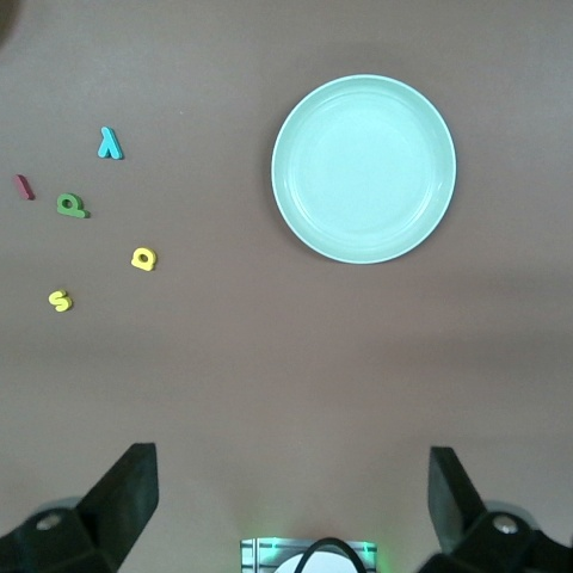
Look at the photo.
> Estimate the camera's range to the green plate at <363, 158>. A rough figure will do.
51cm
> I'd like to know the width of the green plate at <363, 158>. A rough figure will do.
20cm
